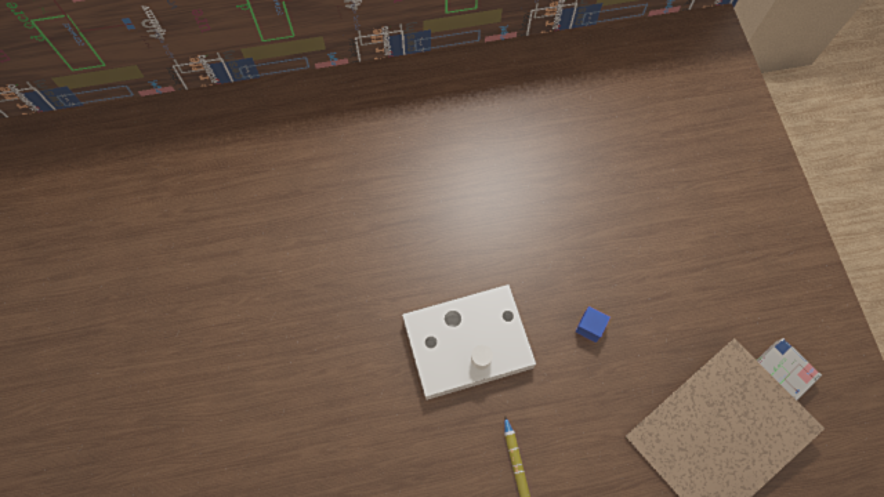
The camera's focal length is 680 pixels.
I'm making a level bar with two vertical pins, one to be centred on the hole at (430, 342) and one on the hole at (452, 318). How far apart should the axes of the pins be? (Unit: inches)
2.0
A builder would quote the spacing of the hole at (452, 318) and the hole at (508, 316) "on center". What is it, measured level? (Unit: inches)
3.3
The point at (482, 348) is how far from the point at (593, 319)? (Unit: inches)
7.1
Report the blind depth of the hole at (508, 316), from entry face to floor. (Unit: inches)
0.9
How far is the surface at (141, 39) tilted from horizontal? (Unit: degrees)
90
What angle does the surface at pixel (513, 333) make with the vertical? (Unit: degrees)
90
